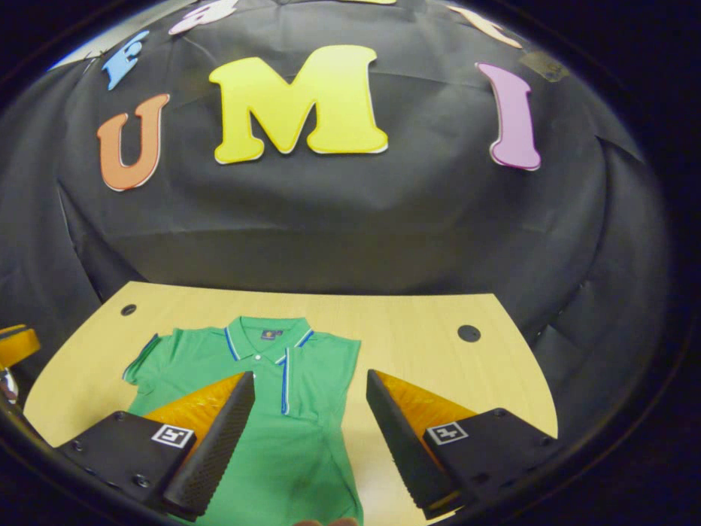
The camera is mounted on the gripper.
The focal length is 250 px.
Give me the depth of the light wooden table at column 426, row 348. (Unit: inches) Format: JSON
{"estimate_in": 17}
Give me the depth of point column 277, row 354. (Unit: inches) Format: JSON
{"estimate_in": 15}
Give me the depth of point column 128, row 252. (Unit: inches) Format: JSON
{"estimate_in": 19}
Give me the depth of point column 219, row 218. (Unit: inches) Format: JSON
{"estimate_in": 19}
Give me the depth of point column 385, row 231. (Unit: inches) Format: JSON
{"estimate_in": 19}
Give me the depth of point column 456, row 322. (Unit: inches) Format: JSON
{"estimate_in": 19}
